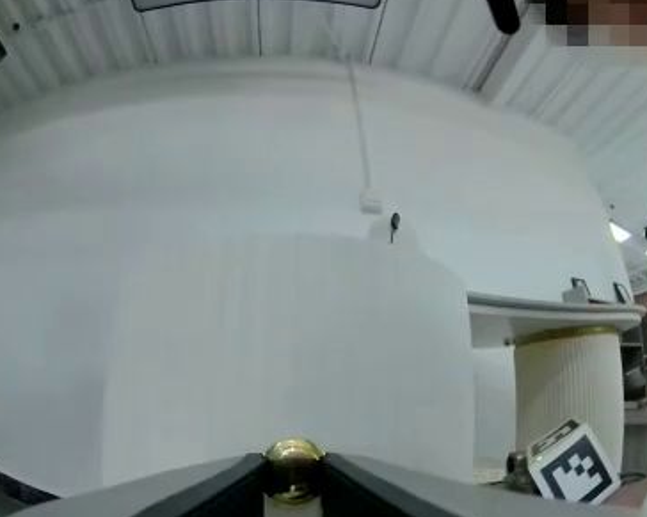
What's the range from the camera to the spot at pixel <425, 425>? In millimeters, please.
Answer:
126 mm.
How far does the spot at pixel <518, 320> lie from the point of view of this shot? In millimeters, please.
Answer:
445 mm.
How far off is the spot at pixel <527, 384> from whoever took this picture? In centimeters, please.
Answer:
56.2 cm.
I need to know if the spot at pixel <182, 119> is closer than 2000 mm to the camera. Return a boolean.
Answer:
True
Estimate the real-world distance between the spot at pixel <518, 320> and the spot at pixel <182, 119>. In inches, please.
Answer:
64.1 in.
